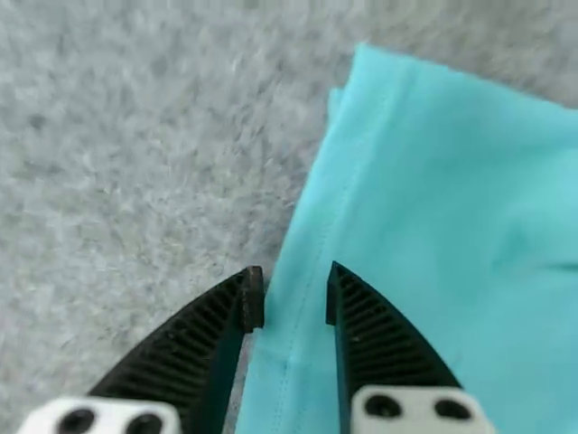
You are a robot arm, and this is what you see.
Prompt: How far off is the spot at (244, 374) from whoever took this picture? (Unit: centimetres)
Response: About 13.8 centimetres.

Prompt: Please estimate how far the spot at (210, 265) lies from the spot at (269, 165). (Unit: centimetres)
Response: About 3.8 centimetres.

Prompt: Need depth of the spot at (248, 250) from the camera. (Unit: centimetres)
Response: About 13.5 centimetres.

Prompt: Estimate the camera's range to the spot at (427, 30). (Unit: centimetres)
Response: About 13.5 centimetres.

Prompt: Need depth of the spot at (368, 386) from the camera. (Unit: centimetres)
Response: About 7.8 centimetres.

